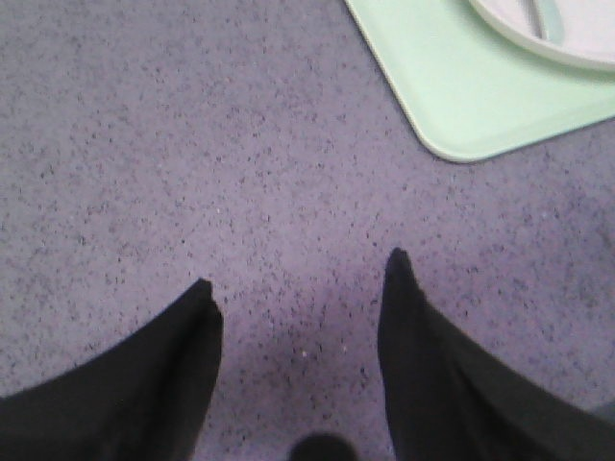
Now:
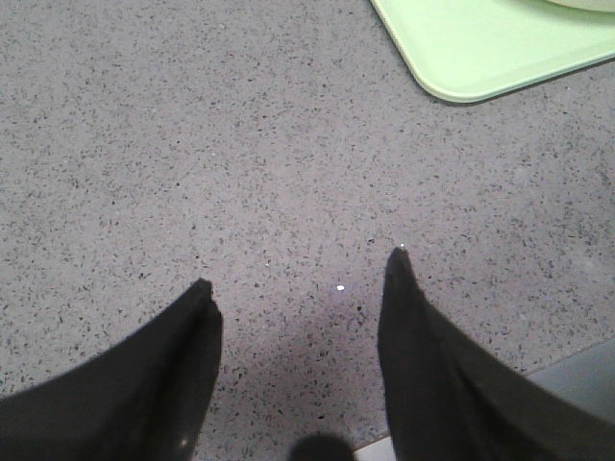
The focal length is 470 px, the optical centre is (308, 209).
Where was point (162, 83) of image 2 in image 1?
[171, 138]
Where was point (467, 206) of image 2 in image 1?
[470, 267]
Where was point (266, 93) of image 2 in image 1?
[272, 149]
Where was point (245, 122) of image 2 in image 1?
[251, 178]
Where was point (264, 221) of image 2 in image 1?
[269, 280]
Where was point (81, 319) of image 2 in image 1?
hidden
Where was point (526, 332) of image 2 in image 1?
hidden
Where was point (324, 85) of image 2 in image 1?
[328, 141]
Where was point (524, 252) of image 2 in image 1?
[526, 315]
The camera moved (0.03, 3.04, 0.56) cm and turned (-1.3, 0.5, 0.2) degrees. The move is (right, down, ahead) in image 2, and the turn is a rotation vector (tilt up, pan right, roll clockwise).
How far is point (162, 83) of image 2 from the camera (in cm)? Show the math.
Same point in image 1: (171, 138)
Lens distortion: small
With the camera's turn undone = (171, 138) rotated by (1.3, -0.5, -0.2) degrees = (166, 127)
Disparity in y = 127 - 83 = 44 px
Pixels from centre = 127 - 209 = -82 px
Depth = (focal length * move down - pixels from centre * move ahead) / disparity = (470 * 3.04 - (-82) * 0.56) / 44 = (1428.8 - (-45.92)) / 44 = 1474.72 / 44 = 33.5 cm
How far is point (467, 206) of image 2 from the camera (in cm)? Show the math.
Same point in image 1: (470, 267)
Lens distortion: small
With the camera's turn undone = (470, 267) rotated by (1.3, -0.5, -0.2) degrees = (465, 255)
Disparity in y = 255 - 206 = 49 px
Pixels from centre = 255 - 209 = 46 px
Depth = (focal length * move down - pixels from centre * move ahead) / disparity = (470 * 3.04 - 46 * 0.56) / 49 = (1428.8 - 25.76) / 49 = 1403.04 / 49 = 28.6 cm
